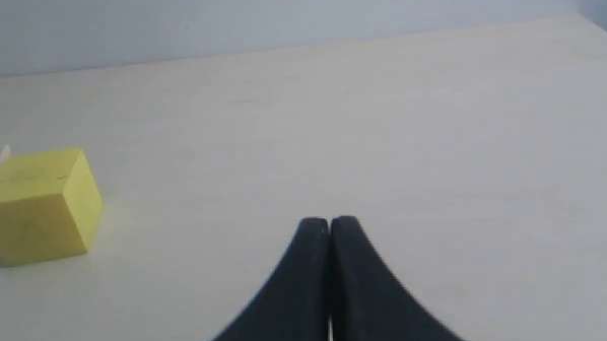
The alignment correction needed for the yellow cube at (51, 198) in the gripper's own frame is 19 centimeters left and 11 centimeters down.
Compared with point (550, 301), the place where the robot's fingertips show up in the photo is higher.
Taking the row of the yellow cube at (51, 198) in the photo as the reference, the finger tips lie below it.
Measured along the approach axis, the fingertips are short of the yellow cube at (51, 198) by 22 centimeters.
